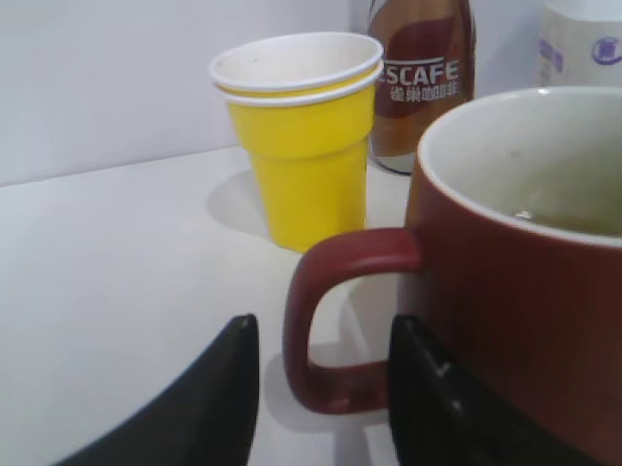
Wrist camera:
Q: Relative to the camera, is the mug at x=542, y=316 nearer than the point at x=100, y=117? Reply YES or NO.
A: YES
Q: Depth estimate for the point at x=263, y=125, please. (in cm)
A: ~19.4 centimetres
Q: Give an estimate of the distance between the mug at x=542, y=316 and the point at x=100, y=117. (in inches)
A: ~12.0 inches
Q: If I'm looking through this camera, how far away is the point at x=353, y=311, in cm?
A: ~20.1 centimetres
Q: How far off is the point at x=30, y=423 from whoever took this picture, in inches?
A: ~7.0 inches
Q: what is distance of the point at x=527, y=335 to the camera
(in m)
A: ~0.096 metres
